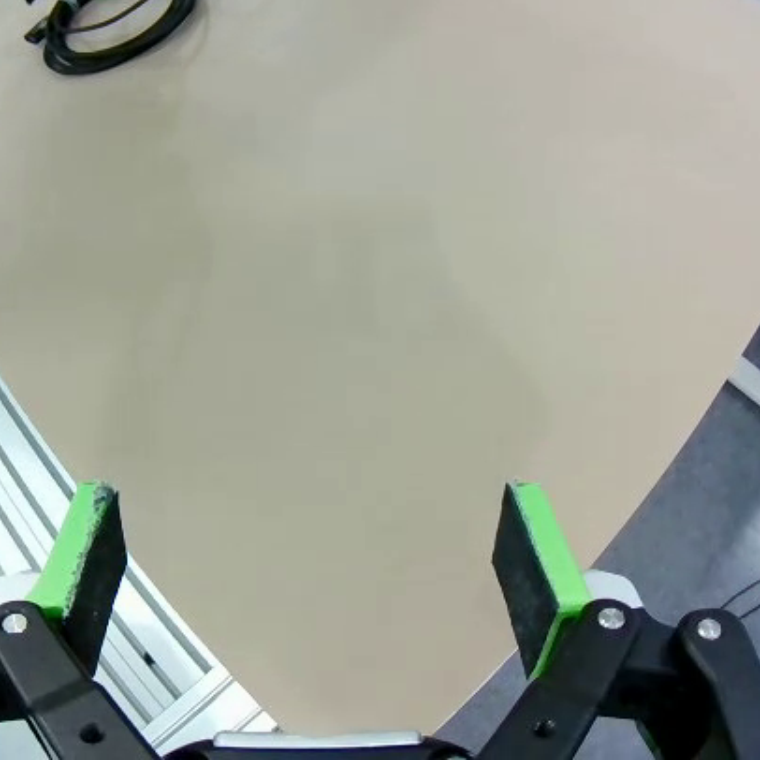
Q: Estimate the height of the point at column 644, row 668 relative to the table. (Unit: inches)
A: 8.4
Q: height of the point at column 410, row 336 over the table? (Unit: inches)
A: 0.0
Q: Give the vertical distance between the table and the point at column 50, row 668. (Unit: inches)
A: 9.3
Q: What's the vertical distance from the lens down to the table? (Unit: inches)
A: 12.5
